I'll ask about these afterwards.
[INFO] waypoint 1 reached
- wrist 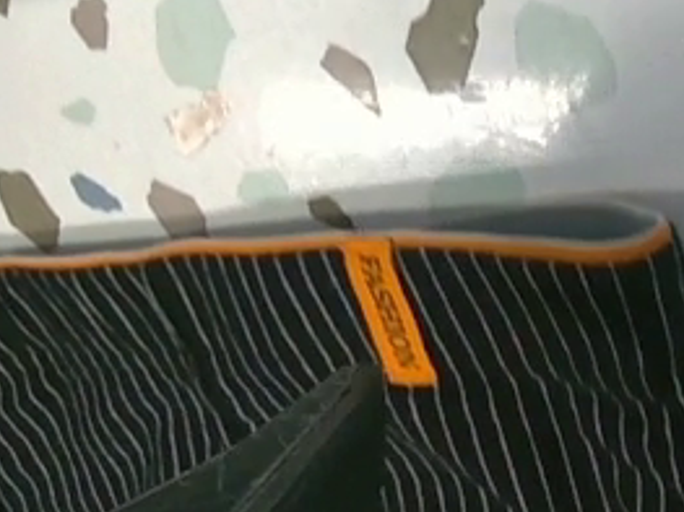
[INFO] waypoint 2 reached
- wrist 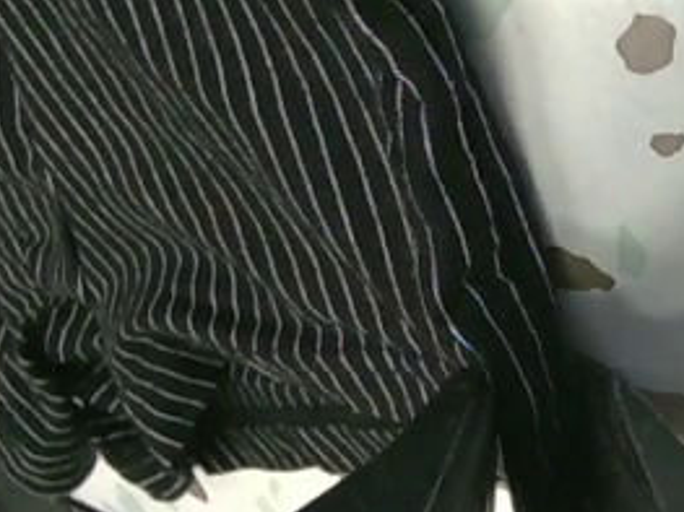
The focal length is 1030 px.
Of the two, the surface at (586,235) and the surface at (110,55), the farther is the surface at (110,55).
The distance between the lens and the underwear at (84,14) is 17.7 cm.
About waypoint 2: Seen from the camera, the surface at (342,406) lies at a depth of 19.2 cm.
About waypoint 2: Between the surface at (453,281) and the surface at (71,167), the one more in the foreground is the surface at (453,281).
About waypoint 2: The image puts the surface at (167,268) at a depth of 20.2 cm.
